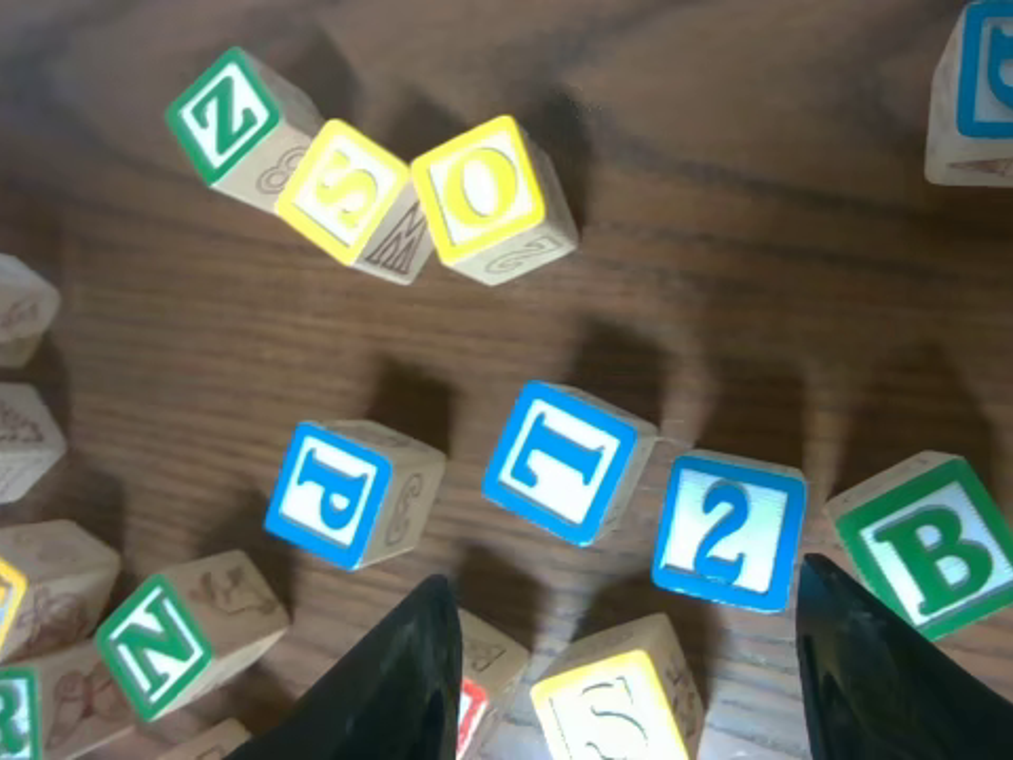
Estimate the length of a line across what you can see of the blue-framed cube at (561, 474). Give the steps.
Real size ~ 3.2 cm
Edge pixels: (538, 524), (596, 400)
Apparent size = sqrt((596 - 538)**2 + (524 - 400)**2) = 137 px
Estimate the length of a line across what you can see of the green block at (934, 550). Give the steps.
Real size ~ 3.1 cm
Edge pixels: (895, 485), (976, 619)
Apparent size = sqrt((976 - 895)**2 + (619 - 485)**2) = 157 px
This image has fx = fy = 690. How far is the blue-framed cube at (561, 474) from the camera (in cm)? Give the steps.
Distance = focal length * real size / apparent size = 690 * 3.2 / 137 = 16.1 cm
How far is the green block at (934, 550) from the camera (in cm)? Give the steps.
Distance = focal length * real size / apparent size = 690 * 3.1 / 157 = 13.6 cm
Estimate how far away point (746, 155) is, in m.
0.185
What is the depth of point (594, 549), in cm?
18.8
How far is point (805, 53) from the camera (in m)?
0.183
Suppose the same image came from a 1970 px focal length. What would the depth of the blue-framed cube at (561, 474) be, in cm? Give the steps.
Distance = focal length * real size / apparent size = 1970 * 3.2 / 137 = 46.0 cm
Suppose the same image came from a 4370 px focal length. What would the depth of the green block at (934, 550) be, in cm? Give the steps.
Distance = focal length * real size / apparent size = 4370 * 3.1 / 157 = 86.3 cm
